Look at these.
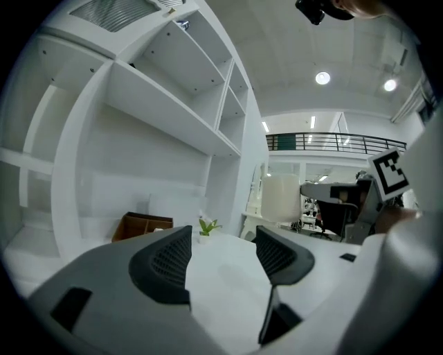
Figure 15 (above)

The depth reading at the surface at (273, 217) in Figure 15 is 18.1cm.
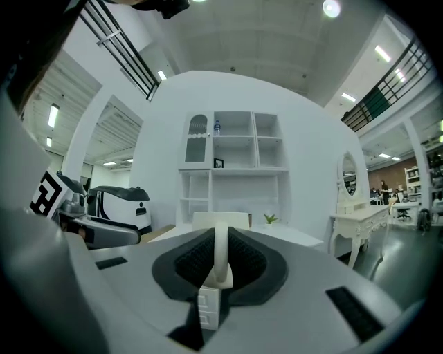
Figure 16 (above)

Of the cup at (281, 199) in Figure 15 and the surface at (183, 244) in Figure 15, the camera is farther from the cup at (281, 199) in Figure 15.
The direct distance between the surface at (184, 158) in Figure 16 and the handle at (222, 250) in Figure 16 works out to 91.0cm.
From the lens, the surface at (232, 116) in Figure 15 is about 73.0cm away.
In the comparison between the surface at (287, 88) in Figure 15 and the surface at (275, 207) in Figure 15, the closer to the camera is the surface at (275, 207) in Figure 15.
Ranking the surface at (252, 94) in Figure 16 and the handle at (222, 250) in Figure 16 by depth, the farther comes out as the surface at (252, 94) in Figure 16.
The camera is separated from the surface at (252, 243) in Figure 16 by 7.1cm.
